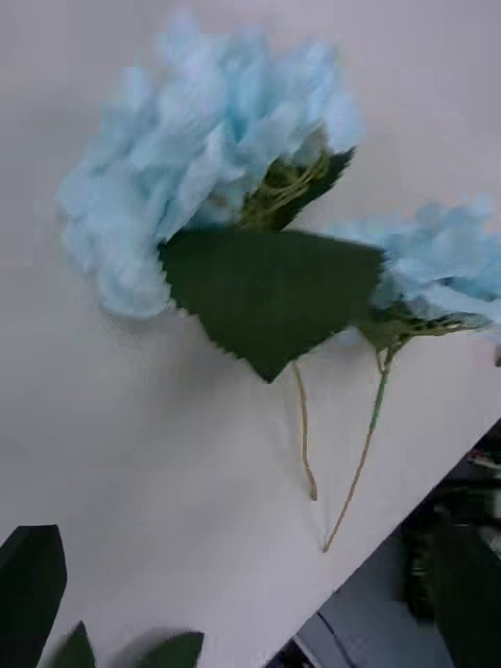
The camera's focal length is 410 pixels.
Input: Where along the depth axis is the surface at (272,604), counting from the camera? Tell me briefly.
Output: I'd say 314 millimeters.
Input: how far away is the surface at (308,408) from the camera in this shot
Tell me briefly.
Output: Around 314 millimeters.
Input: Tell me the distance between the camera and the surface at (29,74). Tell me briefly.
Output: Its depth is about 170 millimeters.
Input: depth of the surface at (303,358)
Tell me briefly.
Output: Maybe 304 millimeters.
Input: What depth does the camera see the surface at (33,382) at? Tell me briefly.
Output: The surface at (33,382) sits about 185 millimeters away.
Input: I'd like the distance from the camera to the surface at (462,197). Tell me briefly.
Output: Depth: 448 millimeters.
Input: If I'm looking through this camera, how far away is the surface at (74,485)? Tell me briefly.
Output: The depth is 202 millimeters.
